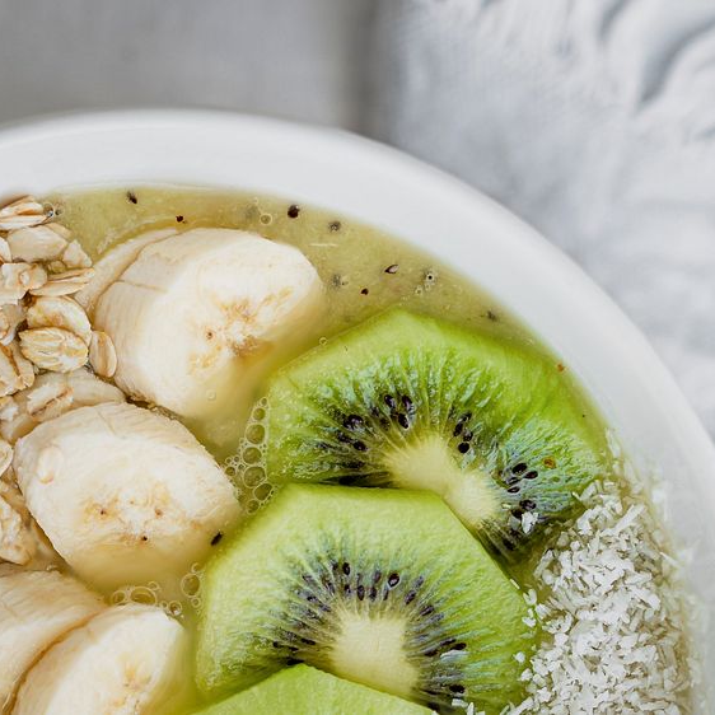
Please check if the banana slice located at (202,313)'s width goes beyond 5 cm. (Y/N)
N.

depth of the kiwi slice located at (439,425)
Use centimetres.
It's roughly 24.6 cm from the lens.

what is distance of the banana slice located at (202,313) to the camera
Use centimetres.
Looks like 23.7 cm.

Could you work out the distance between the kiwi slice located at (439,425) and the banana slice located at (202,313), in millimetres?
Around 35 mm.

